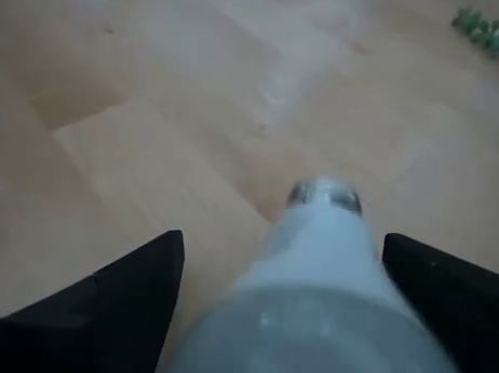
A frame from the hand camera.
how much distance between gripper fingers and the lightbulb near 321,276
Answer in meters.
About 0.04 m
